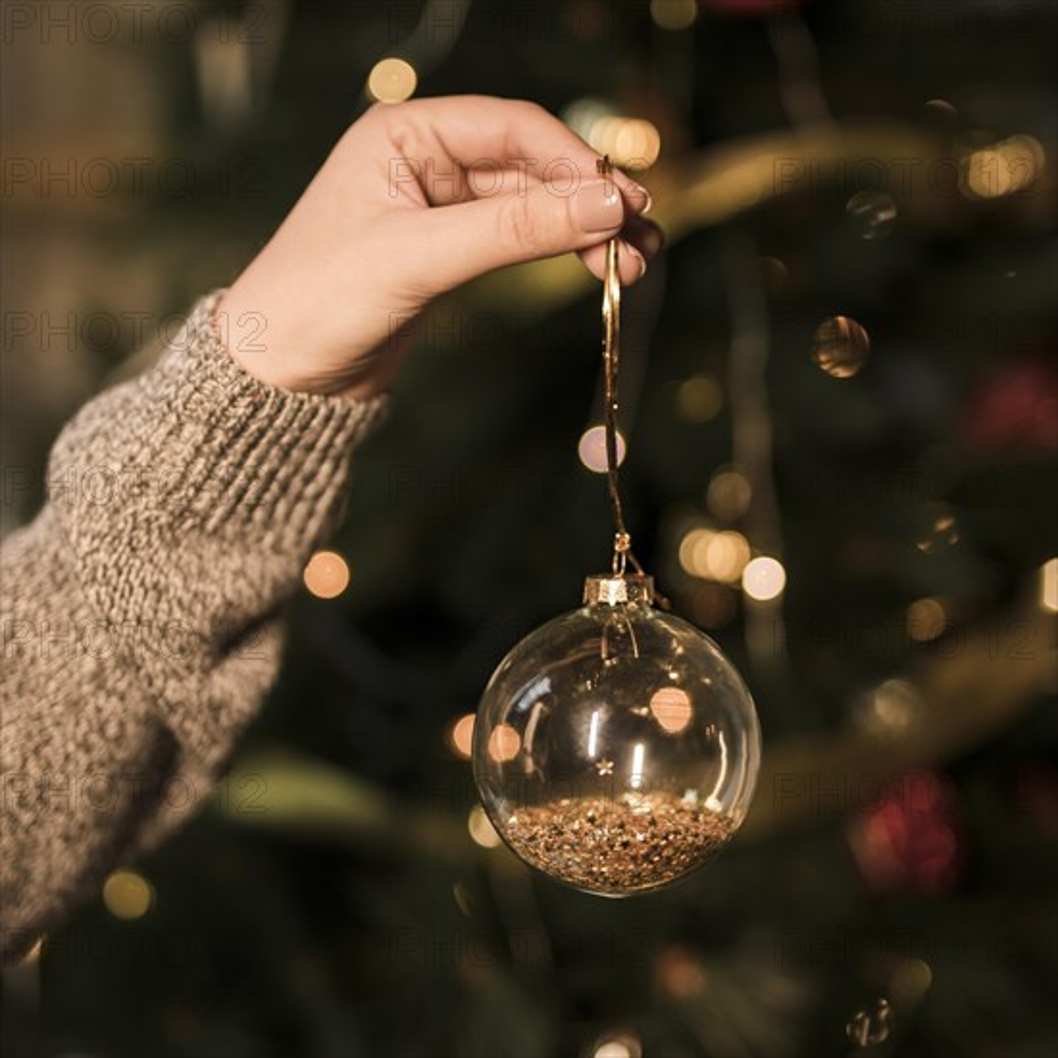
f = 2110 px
Query: Next, the distance between the surface at (168, 601) and the gold ornament cap at (618, 589). Use a full sentence.
Result: The Euclidean distance from the surface at (168, 601) to the gold ornament cap at (618, 589) measures 143 mm.
Query: Next, the distance between the surface at (374, 124) and the surface at (604, 703). Use a full sentence.
Result: The Euclidean distance from the surface at (374, 124) to the surface at (604, 703) measures 186 mm.
Query: What's the camera depth reading for the gold ornament cap at (618, 589)? Use a full sentence.
Result: The range from the camera to the gold ornament cap at (618, 589) is 594 mm.
Query: I want to know how far the surface at (149, 526) is from the camera. Use a full sentence.
Result: The distance between the lens and the surface at (149, 526) is 636 mm.
